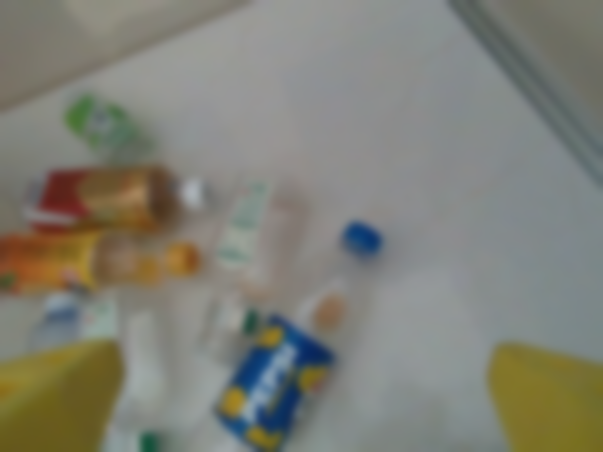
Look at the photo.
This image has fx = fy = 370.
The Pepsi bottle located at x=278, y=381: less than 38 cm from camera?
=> yep
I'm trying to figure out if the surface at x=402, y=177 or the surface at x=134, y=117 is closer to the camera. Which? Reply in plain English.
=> The nearer to the camera, of the surface at x=402, y=177 and the surface at x=134, y=117, is the surface at x=402, y=177.
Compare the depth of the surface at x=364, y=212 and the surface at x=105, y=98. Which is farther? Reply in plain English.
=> Given the surface at x=364, y=212 and the surface at x=105, y=98, the farther one from the lens is the surface at x=105, y=98.
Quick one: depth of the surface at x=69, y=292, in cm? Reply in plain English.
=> The distance between the lens and the surface at x=69, y=292 is 33.5 cm.
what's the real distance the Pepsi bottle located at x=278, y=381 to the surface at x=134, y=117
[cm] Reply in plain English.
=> The real-world distance between the Pepsi bottle located at x=278, y=381 and the surface at x=134, y=117 is approximately 38.4 cm.
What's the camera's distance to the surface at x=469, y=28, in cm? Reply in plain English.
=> The camera is separated from the surface at x=469, y=28 by 41.0 cm.
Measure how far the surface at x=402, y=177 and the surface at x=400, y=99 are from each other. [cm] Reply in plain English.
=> The estimated distance from the surface at x=400, y=99 to the surface at x=402, y=177 is 9.4 cm.
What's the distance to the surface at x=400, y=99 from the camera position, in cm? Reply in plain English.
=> The surface at x=400, y=99 is at a depth of 38.1 cm.
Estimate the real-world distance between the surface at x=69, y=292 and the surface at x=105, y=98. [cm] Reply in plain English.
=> The distance separating the surface at x=69, y=292 and the surface at x=105, y=98 is roughly 22.1 cm.
